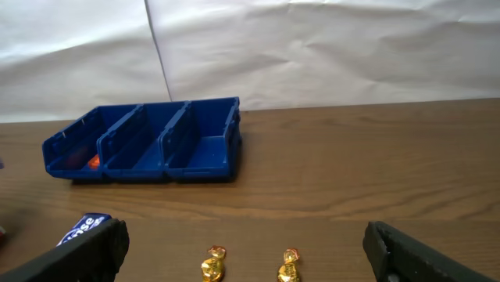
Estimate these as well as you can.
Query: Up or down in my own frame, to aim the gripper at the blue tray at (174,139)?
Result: down
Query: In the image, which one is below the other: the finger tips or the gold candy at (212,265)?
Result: the gold candy at (212,265)
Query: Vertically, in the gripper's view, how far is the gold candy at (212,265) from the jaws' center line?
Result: 161 millimetres down
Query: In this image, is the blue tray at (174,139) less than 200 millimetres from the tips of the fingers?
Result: no
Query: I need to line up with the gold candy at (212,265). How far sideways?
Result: 39 millimetres to the left
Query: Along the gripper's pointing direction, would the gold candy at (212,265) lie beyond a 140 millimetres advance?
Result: no
